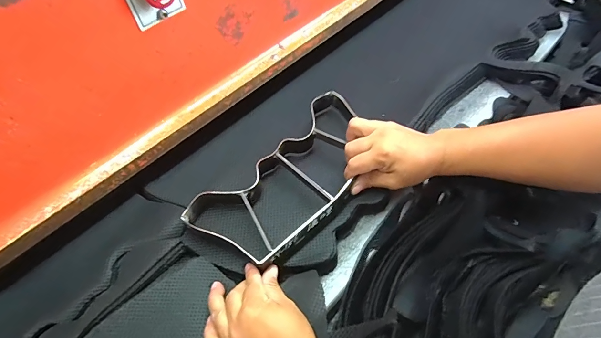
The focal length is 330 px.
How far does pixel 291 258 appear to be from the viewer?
399 mm

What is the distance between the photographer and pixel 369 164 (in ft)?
1.319

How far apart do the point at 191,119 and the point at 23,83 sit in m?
0.187

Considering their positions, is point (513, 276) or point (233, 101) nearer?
point (513, 276)

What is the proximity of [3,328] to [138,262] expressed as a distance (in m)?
0.148

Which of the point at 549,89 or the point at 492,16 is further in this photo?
the point at 492,16

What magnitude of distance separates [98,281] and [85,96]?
21.5 cm

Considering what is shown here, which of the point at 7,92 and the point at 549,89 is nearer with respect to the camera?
the point at 7,92

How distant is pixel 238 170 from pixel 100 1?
0.925 feet

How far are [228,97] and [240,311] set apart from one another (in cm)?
30.2

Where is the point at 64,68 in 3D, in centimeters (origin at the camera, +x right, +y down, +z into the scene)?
(-23.7, -10.0, 33.3)

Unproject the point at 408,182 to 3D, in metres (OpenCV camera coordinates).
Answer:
(0.134, 0.016, 0.410)

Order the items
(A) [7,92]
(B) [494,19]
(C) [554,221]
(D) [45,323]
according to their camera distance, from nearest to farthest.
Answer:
(A) [7,92] → (D) [45,323] → (C) [554,221] → (B) [494,19]

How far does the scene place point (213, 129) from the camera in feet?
1.738

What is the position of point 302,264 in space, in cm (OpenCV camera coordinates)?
(0.3, 11.2, 39.1)

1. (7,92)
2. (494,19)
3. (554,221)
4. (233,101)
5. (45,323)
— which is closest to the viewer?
(7,92)

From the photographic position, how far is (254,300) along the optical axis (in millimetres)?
326

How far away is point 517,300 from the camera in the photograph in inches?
14.37

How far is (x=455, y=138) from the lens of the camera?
40.6 centimetres

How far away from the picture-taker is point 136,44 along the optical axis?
1.218ft

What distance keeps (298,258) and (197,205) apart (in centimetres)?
14.8

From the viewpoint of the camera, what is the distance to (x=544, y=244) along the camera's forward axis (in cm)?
39.7

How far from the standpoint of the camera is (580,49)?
0.644 m
